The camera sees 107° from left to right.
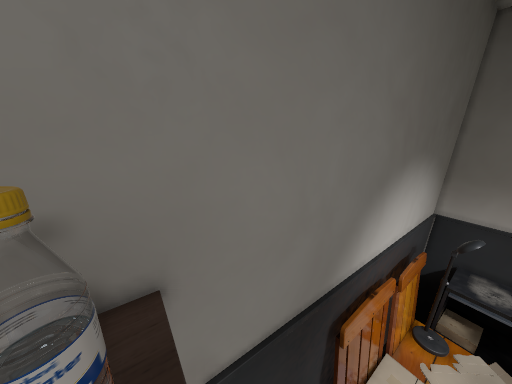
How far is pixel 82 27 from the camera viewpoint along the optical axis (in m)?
0.198

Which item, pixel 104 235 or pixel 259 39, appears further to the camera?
pixel 259 39

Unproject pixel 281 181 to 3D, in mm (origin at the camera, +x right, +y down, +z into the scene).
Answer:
(58, -24, 425)

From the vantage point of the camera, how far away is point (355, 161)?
1.953ft

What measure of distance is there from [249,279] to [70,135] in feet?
1.325

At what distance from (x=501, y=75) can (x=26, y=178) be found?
2.128m

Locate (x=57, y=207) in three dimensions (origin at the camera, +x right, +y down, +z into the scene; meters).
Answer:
(-0.232, 0.018, 0.220)

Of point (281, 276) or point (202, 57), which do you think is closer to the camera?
point (202, 57)

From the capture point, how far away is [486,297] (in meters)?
1.147

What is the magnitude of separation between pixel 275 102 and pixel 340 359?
991mm

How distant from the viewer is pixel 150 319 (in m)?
0.264

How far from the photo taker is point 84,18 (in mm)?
197

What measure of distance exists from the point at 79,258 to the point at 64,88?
0.666ft

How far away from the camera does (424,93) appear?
0.790 m

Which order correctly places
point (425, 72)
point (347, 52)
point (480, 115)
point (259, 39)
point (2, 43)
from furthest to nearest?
point (480, 115)
point (425, 72)
point (347, 52)
point (259, 39)
point (2, 43)

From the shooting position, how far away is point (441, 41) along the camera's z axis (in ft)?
2.496

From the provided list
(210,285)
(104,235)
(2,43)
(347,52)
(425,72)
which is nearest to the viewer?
(2,43)

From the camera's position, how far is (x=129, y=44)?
222mm

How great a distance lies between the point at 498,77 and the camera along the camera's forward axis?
1.173 metres

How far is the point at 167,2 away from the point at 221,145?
185 mm

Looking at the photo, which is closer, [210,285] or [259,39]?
[259,39]

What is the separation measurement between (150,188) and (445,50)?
1261mm

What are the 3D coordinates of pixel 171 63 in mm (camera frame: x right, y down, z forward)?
(-113, -171, 251)
